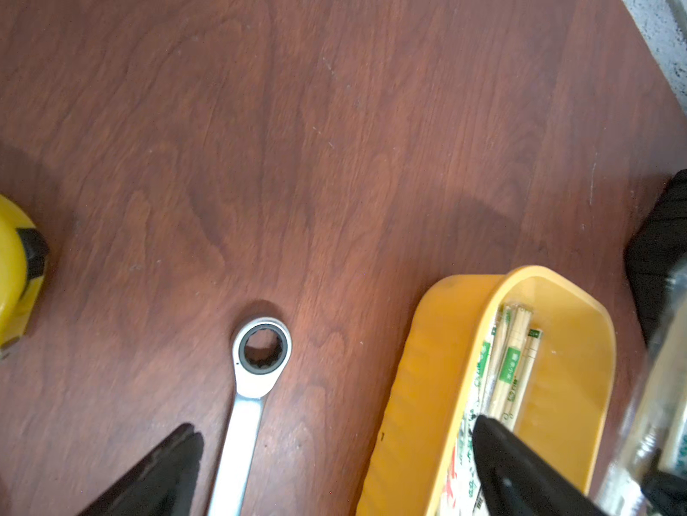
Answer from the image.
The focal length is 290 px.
The straight-line distance between the point at (277, 126) and the silver ratchet wrench located at (251, 371) is 124 millimetres.
From the lens, the point at (402, 173) is about 199 millimetres away.
Looking at the silver ratchet wrench located at (251, 371) and the point at (359, 417), the camera sits closer to the silver ratchet wrench located at (251, 371).
Depth comparison of the point at (557, 420) and the point at (261, 413): the farther is the point at (557, 420).
